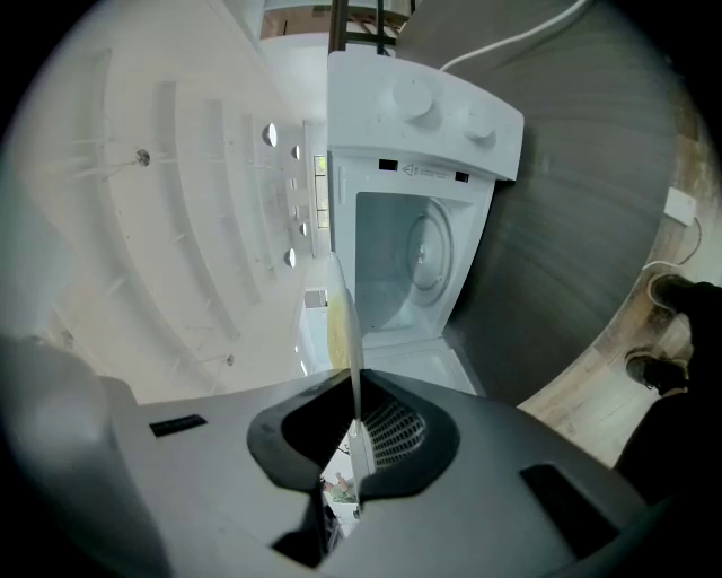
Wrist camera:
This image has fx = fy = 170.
**Question:** For point (239, 150) and point (486, 229), which is farther from the camera?
**Answer:** Point (239, 150).

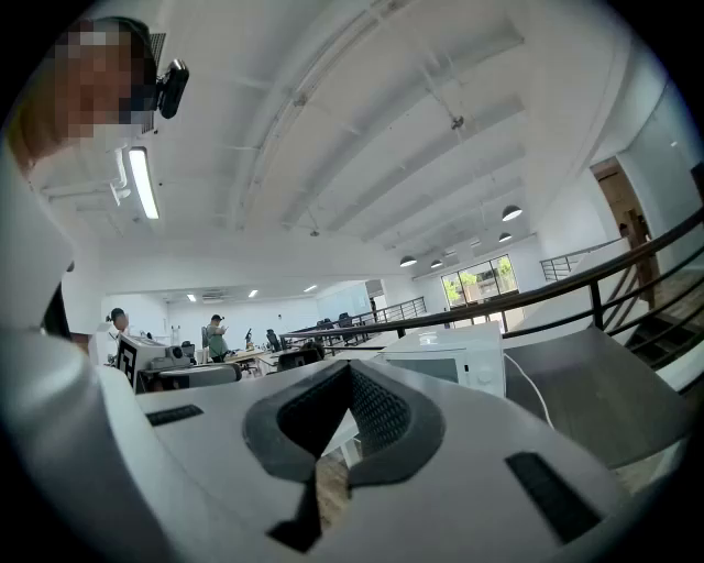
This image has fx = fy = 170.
**Question:** For point (451, 170) and point (488, 373), which is farther from the camera?
**Answer:** Point (451, 170).

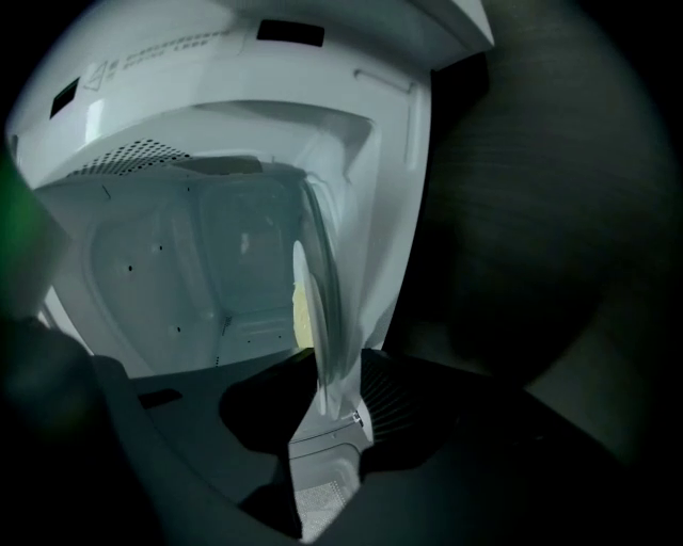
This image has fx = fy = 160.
**Question:** For point (208, 207) and point (286, 326), which is farther from the camera?
**Answer:** Point (286, 326).

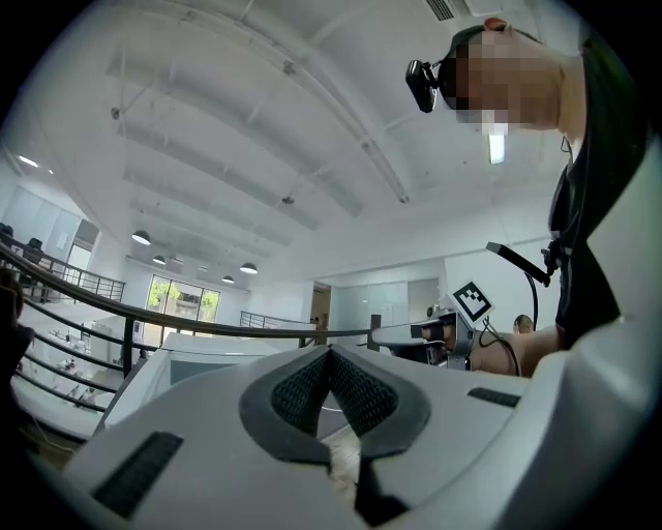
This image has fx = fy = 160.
**Question:** For point (250, 217) and point (272, 263), which is farther from the camera?
**Answer:** Point (272, 263).

